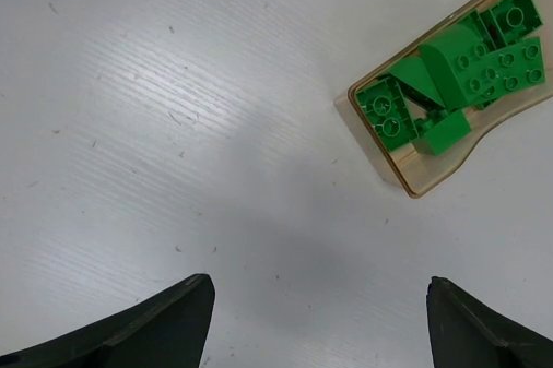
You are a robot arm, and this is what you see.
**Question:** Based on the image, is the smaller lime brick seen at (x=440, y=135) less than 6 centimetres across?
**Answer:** yes

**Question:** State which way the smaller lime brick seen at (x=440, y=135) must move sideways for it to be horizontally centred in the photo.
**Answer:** left

